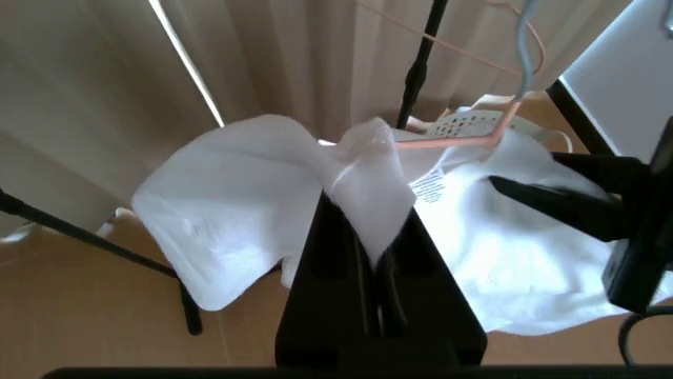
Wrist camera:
range delta the point at 658,101 minus the point at 362,79 = 6.8 inches.
range delta the point at 18,267 minus the point at 199,61 = 22.0 inches.
range delta the point at 619,65 minus the point at 306,59 = 15.5 inches.
